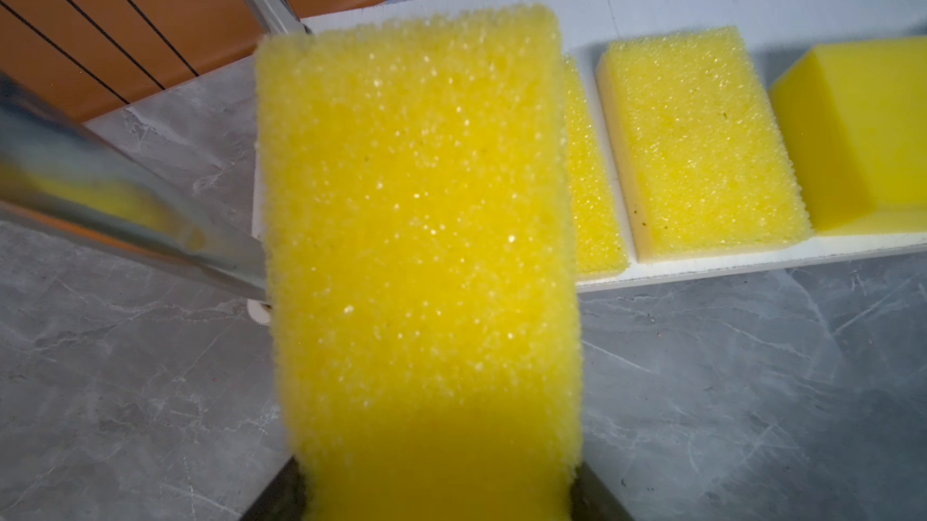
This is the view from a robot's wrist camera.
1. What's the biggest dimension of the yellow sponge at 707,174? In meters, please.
0.113 m
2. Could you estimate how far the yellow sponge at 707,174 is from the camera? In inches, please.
6.8 in
